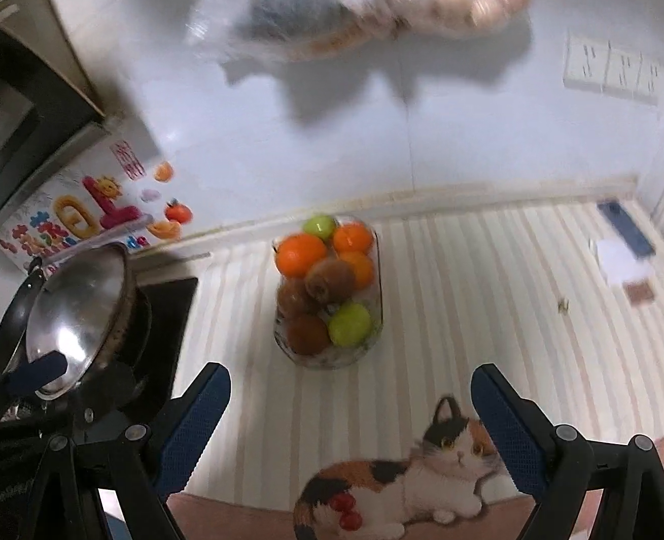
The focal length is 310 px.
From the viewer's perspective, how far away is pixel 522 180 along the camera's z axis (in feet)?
1.60

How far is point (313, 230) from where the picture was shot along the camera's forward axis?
51.4 centimetres

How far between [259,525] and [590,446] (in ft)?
1.35

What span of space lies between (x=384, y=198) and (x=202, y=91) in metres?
0.35

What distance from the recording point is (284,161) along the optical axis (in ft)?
1.57

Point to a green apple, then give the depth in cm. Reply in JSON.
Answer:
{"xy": [349, 324], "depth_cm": 39.5}

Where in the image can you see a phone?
(626, 229)

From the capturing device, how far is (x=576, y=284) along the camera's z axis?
391 millimetres

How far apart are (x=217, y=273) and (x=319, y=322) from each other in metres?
0.28

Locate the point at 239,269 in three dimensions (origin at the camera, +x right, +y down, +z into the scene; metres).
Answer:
(-0.175, -0.001, 0.578)

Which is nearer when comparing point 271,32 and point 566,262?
point 271,32

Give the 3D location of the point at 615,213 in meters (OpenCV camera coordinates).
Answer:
(0.573, -0.121, 0.435)

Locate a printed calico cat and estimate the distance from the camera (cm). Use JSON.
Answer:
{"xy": [403, 487], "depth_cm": 30.0}

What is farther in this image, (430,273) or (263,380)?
(430,273)

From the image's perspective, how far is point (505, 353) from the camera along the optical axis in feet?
1.20

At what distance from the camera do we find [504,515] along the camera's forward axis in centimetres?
24.0

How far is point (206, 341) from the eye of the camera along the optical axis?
0.50 metres

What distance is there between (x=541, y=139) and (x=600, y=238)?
220mm

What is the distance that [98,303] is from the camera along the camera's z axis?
397mm

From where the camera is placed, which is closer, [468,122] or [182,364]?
[468,122]
